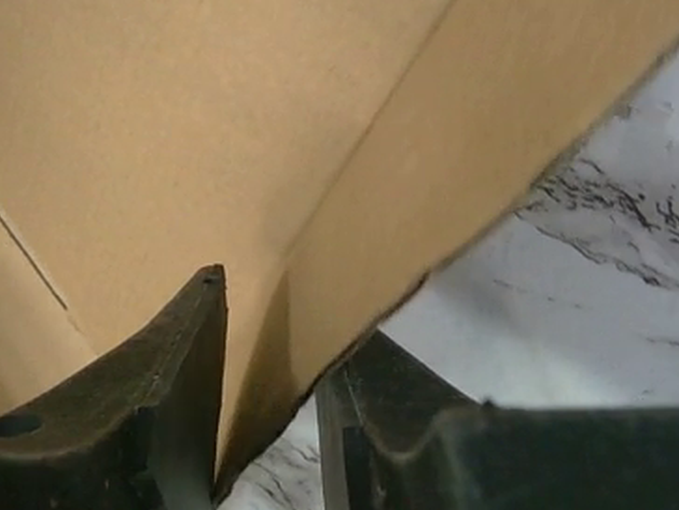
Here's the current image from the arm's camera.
Straight-line distance, pixel (648, 382) to pixel (23, 161) in centimetres?
20.1 centimeters.
Straight-line distance, pixel (394, 85) to pixel (140, 484) in centimetres?
12.2 centimeters.
Straight-line distance, pixel (653, 288) to pixel (459, 344) in centimetres?
4.9 centimeters.
Pixel (23, 161) — depth in centimetres?
24.3 centimeters.
Depth estimate for pixel (653, 288), please. Answer in centimetres.
16.7 centimeters.
How far does pixel (648, 382) lie from the point of view of this shot in centimetres?
17.2 centimeters.
What's the depth to pixel (459, 344) in centimetres?
19.3 centimeters.
